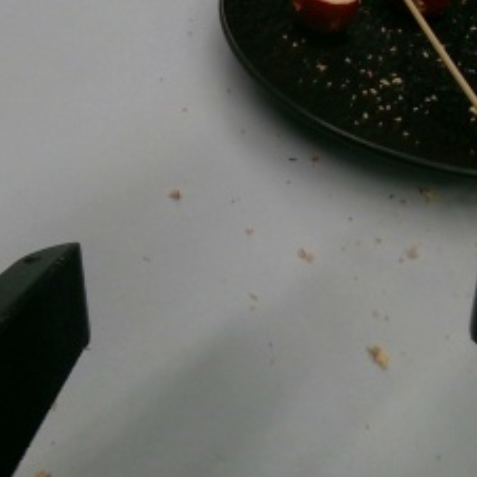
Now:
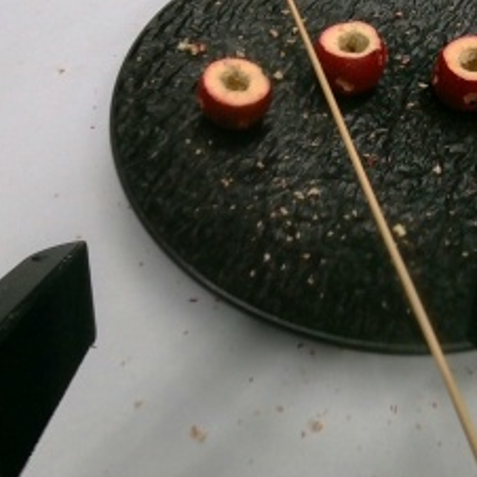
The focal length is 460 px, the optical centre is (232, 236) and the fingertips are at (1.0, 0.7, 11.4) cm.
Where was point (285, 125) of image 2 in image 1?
[366, 35]
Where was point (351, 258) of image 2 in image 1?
[436, 126]
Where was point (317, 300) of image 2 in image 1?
[415, 145]
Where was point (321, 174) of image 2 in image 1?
[401, 70]
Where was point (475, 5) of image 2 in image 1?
out of view
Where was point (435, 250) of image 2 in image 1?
out of view
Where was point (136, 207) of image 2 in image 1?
[250, 68]
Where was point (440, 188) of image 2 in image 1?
out of view
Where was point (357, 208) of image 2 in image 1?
[436, 94]
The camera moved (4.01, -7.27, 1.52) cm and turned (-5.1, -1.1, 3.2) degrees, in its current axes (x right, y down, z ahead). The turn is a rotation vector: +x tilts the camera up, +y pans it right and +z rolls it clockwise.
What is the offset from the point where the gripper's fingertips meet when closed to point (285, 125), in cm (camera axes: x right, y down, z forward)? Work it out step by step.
In image 1: (366, 35)
Lens distortion: small
Corrected for the turn = (366, 35) rotated by (5.1, 1.1, -3.2) degrees = (369, -25)
Parallax in y = -25 - 125 = -150 px
Pixels from centre = -25 - 236 = -261 px
Depth = (focal length * move down - pixels from centre * move ahead) / parallax = (460 * (-7.27) - (-261) * 1.52) / (-150) = (-3344.2 - (-396.72)) / (-150) = -2947.48 / (-150) = 19.6 cm
Right of the camera = (x - centre x) * depth / focal length = (285 - 232) * 19.6 / 460 = 2.3 cm
Down from the camera = (y - centre y) * depth / focal length = (125 - 236) * 19.6 / 460 = -4.7 cm
From the fingertips = (right, down, depth) - fingertips = (2.3, -4.7, 19.6) - (1.0, 0.7, 11.4) = (1.3, -5.4, 8.2) cm
Between the fingers? no
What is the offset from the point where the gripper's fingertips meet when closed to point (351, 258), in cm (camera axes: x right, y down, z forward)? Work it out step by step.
In image 1: (436, 126)
Lens distortion: small
Corrected for the turn = (436, 126) rotated by (5.1, 1.1, -3.2) degrees = (444, 68)
Parallax in y = 68 - 258 = -190 px
Pixels from centre = 68 - 236 = -168 px
Depth = (focal length * move down - pixels from centre * move ahead) / parallax = (460 * (-7.27) - (-168) * 1.52) / (-190) = (-3344.2 - (-255.36)) / (-190) = -3088.84 / (-190) = 16.3 cm
Right of the camera = (x - centre x) * depth / focal length = (351 - 232) * 16.3 / 460 = 4.2 cm
Down from the camera = (y - centre y) * depth / focal length = (258 - 236) * 16.3 / 460 = 0.8 cm
From the fingertips = (right, down, depth) - fingertips = (4.2, 0.8, 16.3) - (1.0, 0.7, 11.4) = (3.2, 0.1, 4.9) cm
Between the fingers? no
